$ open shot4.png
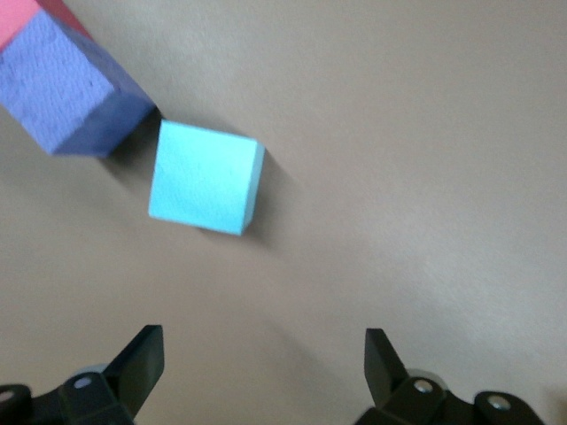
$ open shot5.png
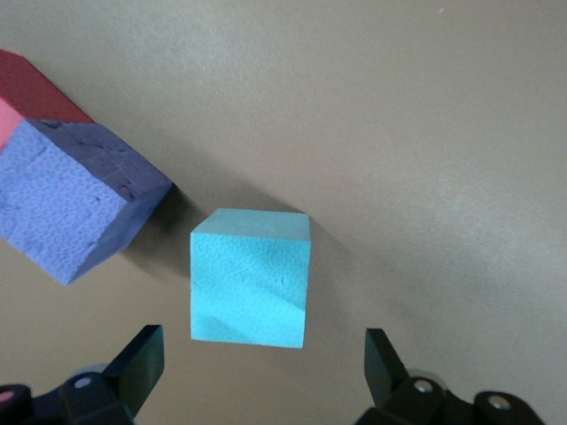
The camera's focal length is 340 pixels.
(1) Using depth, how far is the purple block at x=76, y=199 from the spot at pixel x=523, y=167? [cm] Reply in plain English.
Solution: About 25.6 centimeters apart.
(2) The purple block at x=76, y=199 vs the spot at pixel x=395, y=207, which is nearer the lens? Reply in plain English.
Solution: Closer: the purple block at x=76, y=199
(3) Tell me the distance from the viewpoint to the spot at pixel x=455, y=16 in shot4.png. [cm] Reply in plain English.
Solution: Approximately 25.3 centimeters.
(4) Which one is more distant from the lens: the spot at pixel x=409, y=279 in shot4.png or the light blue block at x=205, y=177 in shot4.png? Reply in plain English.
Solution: The spot at pixel x=409, y=279 in shot4.png is the farther one.
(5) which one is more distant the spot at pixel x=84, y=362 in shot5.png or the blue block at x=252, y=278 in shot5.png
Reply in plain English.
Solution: That would be the spot at pixel x=84, y=362 in shot5.png.
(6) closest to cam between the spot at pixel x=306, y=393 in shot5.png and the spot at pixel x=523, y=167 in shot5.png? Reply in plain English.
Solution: The spot at pixel x=523, y=167 in shot5.png is the nearer one.
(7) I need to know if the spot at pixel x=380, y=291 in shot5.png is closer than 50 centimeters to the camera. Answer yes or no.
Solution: yes
